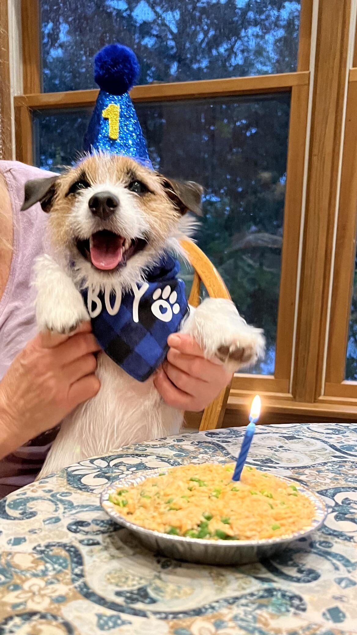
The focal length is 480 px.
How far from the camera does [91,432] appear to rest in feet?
2.68

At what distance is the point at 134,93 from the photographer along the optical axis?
5.54ft

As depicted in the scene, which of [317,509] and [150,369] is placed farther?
[150,369]

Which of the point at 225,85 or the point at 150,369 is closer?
the point at 150,369

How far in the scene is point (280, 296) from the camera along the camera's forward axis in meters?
1.64

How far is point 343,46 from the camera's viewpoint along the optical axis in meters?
1.46

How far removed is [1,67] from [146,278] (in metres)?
1.37

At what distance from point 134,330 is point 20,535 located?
382 mm

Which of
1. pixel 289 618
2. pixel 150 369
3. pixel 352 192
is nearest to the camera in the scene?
pixel 289 618

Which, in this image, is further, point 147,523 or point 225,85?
point 225,85

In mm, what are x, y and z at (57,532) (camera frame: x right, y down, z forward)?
(-120, 215, 474)

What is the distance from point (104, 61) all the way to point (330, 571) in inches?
31.1

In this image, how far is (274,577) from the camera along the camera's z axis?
1.35 feet

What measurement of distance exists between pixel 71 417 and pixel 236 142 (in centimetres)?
122

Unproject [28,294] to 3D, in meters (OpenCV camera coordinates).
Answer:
(-0.32, -0.05, 1.02)

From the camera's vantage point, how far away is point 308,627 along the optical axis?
13.7 inches

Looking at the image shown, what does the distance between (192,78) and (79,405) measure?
132 centimetres

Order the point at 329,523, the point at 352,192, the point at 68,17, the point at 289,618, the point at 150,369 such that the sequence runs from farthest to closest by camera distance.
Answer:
1. the point at 68,17
2. the point at 352,192
3. the point at 150,369
4. the point at 329,523
5. the point at 289,618

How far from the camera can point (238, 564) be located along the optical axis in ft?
1.39

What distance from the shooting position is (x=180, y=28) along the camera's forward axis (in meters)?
1.69

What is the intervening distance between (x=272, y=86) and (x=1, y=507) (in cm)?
151

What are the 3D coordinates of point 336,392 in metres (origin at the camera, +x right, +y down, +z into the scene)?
(0.54, 0.26, 1.63)

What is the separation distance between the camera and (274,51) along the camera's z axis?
1.60m
